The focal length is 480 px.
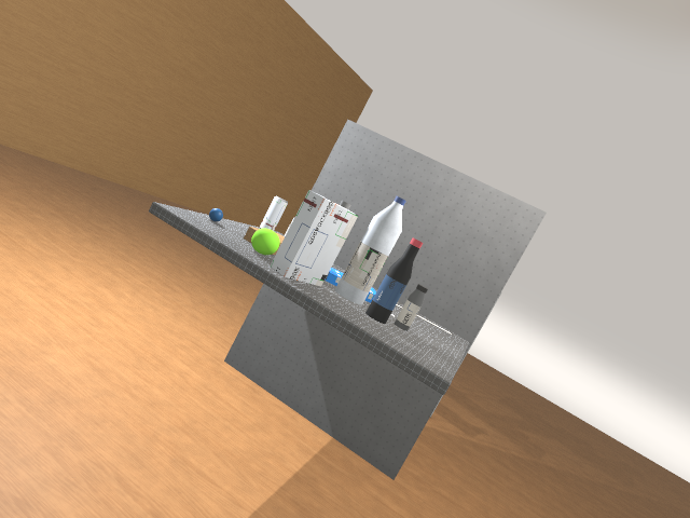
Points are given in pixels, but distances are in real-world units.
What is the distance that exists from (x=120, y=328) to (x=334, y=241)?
117.9cm

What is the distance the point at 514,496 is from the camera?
7.721ft

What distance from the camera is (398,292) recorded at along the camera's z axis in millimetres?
1235

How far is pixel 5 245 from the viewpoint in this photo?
215.9 cm

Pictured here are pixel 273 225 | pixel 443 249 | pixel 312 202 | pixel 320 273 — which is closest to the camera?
pixel 312 202

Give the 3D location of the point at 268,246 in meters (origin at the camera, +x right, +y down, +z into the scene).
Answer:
(-0.201, -0.033, 1.281)

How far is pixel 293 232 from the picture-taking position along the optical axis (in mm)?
1188

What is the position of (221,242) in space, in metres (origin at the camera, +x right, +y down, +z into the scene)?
(-0.306, -0.041, 1.197)

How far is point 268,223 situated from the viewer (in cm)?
176.0

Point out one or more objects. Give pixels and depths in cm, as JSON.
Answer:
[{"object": "box", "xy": [313, 240], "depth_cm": 119.0}, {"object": "bottle", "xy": [372, 253], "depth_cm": 130.2}, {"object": "can", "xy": [274, 214], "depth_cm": 175.6}]

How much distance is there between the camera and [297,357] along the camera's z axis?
6.740ft

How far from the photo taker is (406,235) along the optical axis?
1939 millimetres

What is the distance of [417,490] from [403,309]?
3.304 feet

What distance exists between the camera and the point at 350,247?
79.01 inches

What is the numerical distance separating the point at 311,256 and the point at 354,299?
193 millimetres

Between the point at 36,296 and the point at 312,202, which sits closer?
the point at 312,202

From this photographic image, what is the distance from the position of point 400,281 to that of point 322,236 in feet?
0.743

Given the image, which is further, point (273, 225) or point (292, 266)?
point (273, 225)
